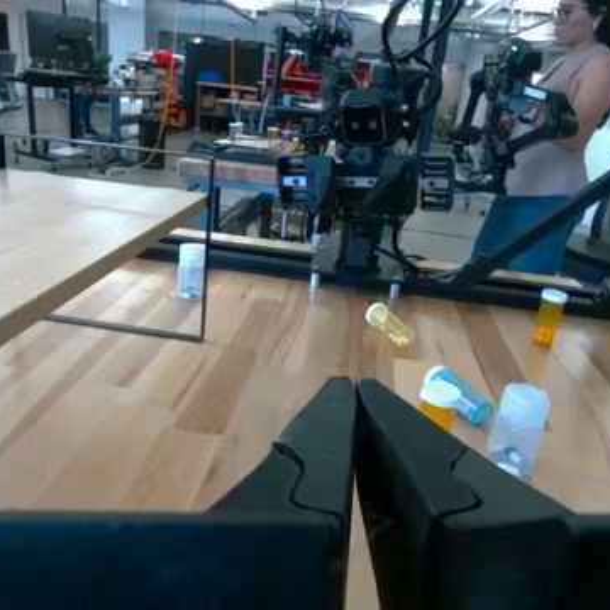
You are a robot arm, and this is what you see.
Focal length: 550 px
To line up with the gripper, the blue bottle should be shifted sideways, as seen in the image, to the left.
The gripper lines up with the white cap at pixel x=524, y=404 by moving to the right.
